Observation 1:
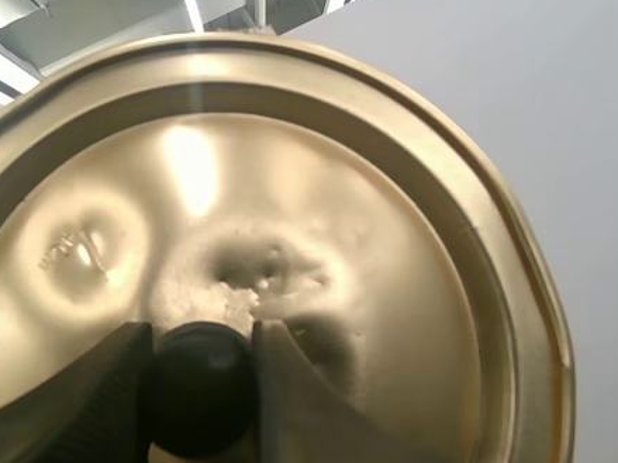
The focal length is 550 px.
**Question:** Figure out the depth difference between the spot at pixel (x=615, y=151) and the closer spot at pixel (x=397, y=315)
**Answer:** 5.9 inches

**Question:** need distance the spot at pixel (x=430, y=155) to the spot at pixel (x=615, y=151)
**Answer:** 7.8 inches

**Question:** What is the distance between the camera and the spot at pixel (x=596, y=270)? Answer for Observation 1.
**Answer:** 11.4 inches

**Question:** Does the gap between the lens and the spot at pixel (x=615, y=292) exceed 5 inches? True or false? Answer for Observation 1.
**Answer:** true

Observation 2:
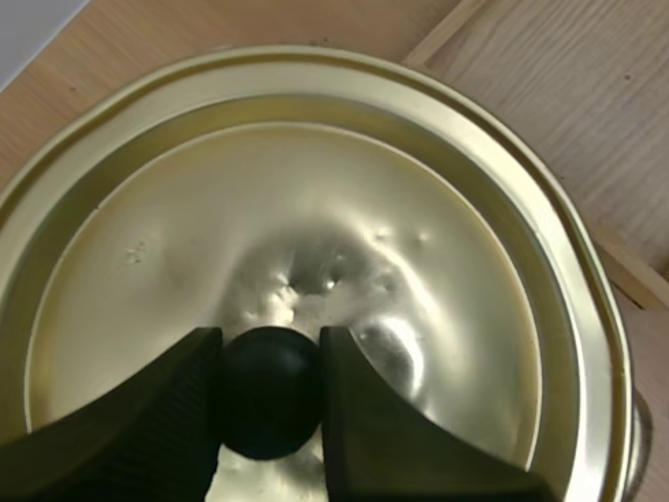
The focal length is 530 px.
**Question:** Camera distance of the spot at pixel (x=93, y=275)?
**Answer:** 5.6 inches

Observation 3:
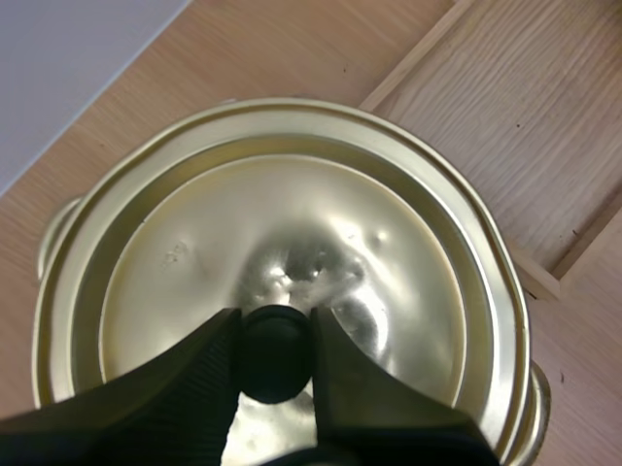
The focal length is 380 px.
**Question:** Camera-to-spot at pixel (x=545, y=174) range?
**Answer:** 9.2 inches

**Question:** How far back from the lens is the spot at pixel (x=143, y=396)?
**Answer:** 2.8 inches

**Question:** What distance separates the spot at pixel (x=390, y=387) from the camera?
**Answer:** 2.9 inches

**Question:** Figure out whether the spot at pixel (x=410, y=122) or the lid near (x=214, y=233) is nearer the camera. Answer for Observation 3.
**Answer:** the lid near (x=214, y=233)

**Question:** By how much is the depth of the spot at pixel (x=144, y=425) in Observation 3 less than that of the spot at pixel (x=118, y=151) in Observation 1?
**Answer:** 3.0 inches

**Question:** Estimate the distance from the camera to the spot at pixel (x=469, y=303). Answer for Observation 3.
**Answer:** 5.5 inches

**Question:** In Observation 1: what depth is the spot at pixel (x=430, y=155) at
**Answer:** 5.5 inches

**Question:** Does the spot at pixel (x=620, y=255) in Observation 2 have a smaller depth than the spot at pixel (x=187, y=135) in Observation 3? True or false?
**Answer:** false

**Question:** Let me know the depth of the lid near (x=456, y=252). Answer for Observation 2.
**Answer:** 5.5 inches

